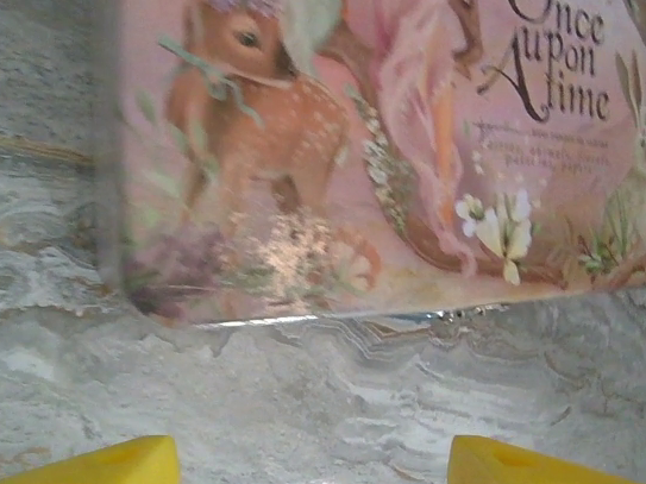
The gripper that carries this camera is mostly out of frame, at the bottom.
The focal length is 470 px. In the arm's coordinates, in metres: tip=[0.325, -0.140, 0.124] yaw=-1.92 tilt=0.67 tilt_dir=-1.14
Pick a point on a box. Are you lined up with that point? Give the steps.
Box: at (396, 143)
Going straight down, the gripper lands at: (179, 373)
Gap right in the picture ≈ 0.039 m
Gap up in the picture ≈ 0.076 m
Picture right, in the arm's axes = (cos(yaw), sin(yaw)) = (cos(-1.92), sin(-1.92)) = (-0.342, -0.940)
Picture up, in the arm's axes = (-sin(yaw), cos(yaw)) = (0.940, -0.342)
Move = gap right × picture right + gap up × picture up = 0.039 × (-0.342, -0.940) + 0.076 × (0.940, -0.342) = (0.058, -0.063) m
New position = tip + move = (0.325, -0.140) + (0.058, -0.063) = (0.383, -0.203) m
Distance to move = √(0.058² + (-0.063)²) = 0.086 m
Lined up (within 0.02 m)? 0.086 ≥ 0.02, so no
